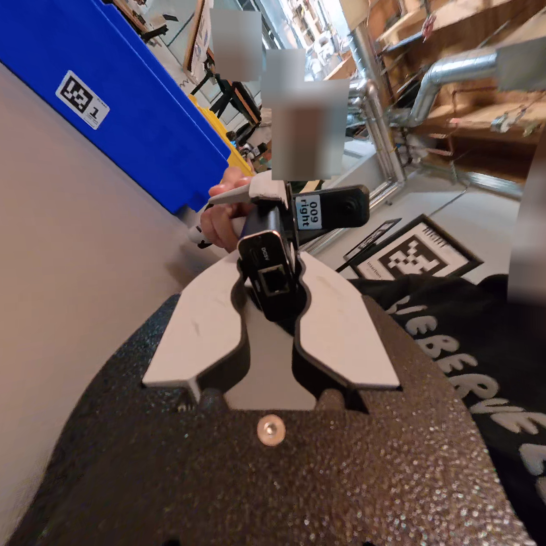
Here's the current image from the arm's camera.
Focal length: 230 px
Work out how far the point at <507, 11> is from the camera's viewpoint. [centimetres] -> 209.6
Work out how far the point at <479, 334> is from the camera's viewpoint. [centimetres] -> 34.2
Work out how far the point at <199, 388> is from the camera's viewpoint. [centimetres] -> 6.2
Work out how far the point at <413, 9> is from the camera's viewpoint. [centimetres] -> 284.1
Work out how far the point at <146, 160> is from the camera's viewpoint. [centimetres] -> 26.7
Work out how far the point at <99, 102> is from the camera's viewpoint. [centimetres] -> 23.4
